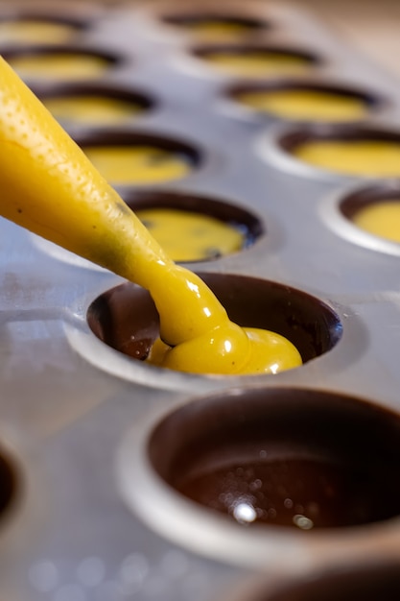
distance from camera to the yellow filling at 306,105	11.0 inches
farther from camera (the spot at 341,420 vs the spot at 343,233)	The spot at 343,233
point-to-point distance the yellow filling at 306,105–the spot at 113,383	5.3 inches
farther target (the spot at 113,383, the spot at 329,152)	The spot at 329,152
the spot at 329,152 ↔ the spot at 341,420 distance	3.9 inches
